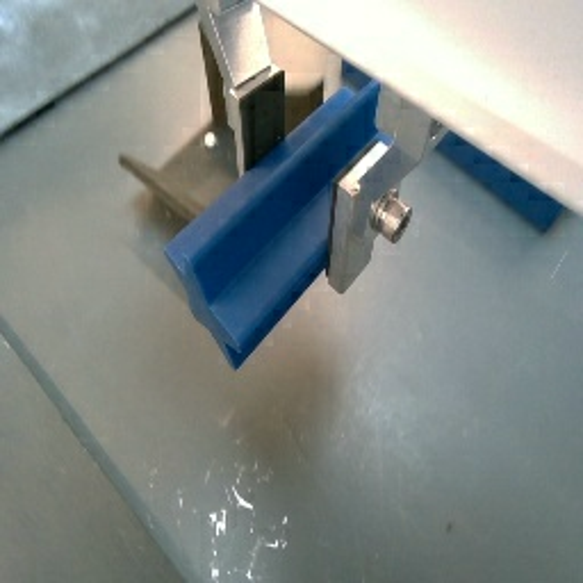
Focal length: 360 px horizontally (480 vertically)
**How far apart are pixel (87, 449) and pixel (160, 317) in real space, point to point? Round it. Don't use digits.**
Three inches

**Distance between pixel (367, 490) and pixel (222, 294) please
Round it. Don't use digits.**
Five inches

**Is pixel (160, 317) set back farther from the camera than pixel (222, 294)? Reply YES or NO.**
YES

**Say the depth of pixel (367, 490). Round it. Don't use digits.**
Eight inches

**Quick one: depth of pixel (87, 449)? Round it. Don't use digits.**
Eight inches

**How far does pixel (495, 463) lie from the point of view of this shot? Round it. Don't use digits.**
Eight inches

